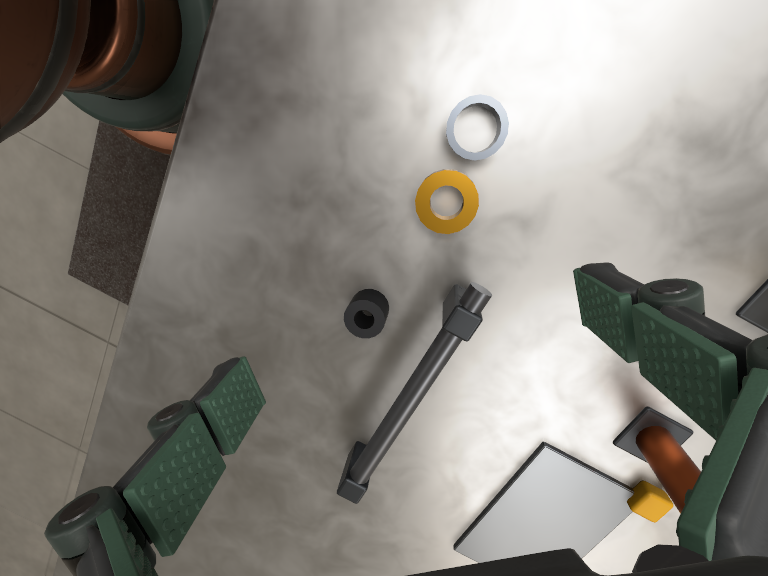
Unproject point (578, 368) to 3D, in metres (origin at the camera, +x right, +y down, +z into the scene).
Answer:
(0.184, 0.076, 0.380)

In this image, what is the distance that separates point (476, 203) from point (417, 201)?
4.8 cm

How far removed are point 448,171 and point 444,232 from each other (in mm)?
49

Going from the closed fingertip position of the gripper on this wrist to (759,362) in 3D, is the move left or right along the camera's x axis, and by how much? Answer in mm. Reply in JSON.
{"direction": "right", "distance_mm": 65}

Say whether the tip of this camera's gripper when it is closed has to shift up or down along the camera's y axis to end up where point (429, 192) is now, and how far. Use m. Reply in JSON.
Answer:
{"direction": "up", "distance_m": 0.100}

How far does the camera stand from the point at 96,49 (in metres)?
0.48

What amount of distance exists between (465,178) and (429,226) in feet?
0.16

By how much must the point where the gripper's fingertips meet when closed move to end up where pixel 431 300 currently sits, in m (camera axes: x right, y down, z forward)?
(0.035, -0.010, 0.210)

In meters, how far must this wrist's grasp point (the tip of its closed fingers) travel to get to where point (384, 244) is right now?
0.21

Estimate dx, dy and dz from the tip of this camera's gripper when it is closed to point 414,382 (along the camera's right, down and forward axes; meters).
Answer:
(0.016, 0.060, 0.181)

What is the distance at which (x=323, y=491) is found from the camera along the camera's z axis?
1.565 ft

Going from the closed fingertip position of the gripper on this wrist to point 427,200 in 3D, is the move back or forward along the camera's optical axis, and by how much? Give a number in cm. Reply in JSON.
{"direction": "forward", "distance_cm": 16.3}

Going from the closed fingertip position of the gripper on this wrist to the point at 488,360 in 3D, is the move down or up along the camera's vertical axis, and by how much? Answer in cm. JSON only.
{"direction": "down", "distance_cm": 4.8}

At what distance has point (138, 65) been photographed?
20.84 inches

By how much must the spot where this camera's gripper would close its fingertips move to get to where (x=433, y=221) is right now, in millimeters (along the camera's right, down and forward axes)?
(31, -77, 168)

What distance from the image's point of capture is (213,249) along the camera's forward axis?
393 millimetres

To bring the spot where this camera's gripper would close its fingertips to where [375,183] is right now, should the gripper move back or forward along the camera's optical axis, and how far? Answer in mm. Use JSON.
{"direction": "forward", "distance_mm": 182}

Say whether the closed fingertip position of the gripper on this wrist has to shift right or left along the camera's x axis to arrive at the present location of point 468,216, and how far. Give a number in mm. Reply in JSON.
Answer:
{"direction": "right", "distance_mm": 59}

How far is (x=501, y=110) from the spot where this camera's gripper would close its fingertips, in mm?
212

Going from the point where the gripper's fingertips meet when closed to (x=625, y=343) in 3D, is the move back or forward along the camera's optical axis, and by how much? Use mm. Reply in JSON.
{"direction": "back", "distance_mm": 40}
